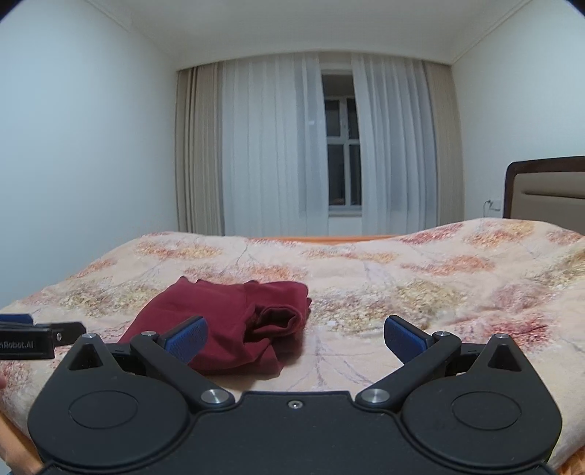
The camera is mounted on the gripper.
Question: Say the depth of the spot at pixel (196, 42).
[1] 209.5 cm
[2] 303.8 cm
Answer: 1

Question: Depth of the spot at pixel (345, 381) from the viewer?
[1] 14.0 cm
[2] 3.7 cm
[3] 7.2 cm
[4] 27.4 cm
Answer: 4

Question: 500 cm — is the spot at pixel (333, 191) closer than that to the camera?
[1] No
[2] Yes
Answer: 2

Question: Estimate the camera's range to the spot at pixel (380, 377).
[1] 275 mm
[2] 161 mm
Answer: 1

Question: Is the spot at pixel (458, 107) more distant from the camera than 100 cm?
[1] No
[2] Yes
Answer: 2

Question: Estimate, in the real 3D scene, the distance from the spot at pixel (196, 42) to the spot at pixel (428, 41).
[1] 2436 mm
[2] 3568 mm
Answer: 1

